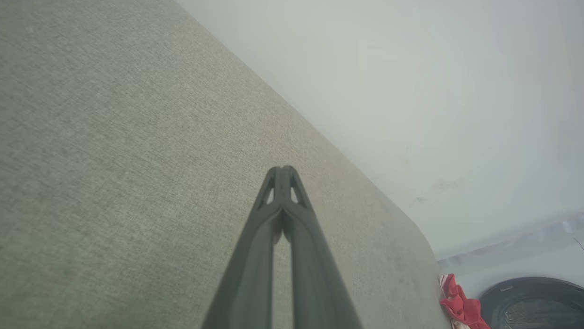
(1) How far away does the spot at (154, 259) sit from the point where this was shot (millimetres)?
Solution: The depth is 151 millimetres.
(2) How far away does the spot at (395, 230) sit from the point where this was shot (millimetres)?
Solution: The depth is 487 millimetres.
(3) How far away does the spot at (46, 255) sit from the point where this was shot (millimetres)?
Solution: The depth is 116 millimetres.
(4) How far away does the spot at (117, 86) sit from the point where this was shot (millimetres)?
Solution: The depth is 189 millimetres.
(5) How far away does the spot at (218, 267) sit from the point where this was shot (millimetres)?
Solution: The depth is 178 millimetres.
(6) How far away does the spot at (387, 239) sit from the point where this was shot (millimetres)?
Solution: The depth is 427 millimetres.
